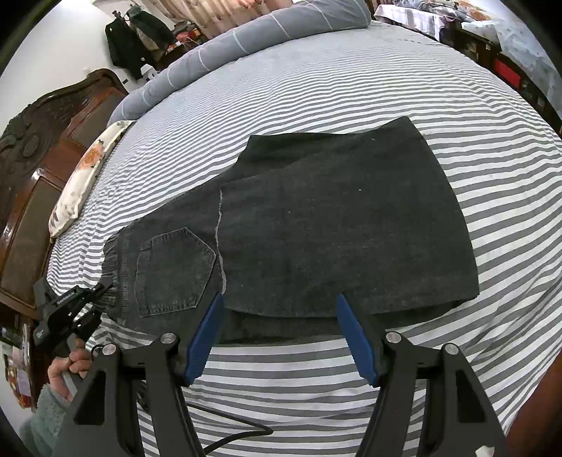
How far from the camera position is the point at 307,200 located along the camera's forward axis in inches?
8.84

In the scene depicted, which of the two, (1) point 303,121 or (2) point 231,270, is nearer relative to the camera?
(2) point 231,270

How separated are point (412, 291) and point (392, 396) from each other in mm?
141

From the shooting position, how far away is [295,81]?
15.08 inches

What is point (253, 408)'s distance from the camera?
6.31 inches

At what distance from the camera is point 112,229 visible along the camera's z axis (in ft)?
1.22

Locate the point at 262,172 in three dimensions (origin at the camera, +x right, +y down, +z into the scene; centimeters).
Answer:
(-2.0, -8.3, 26.2)

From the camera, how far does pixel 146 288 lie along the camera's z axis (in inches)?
9.86

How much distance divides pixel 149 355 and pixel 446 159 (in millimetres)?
315

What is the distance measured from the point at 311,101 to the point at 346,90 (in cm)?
7.1

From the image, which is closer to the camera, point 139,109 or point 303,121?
point 303,121

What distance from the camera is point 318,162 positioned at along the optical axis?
0.785 ft

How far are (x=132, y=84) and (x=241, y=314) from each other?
248.5 cm

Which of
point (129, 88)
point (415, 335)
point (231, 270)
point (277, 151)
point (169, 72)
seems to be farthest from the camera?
point (129, 88)

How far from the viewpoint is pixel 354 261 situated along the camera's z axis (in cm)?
18.6

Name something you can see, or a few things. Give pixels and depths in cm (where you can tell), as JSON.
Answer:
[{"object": "bed sheet", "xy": [316, 91], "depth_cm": 33.2}, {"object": "rolled grey duvet", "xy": [225, 46]}, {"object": "floral pillow", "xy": [84, 169]}, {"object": "black cable", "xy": [239, 436]}, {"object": "carved wooden headboard", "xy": [32, 169]}, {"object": "back pocket", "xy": [174, 271], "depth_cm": 24.7}]

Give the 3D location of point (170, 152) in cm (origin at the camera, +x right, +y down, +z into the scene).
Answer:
(-24.6, -19.4, 41.4)

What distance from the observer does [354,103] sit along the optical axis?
28.4 centimetres
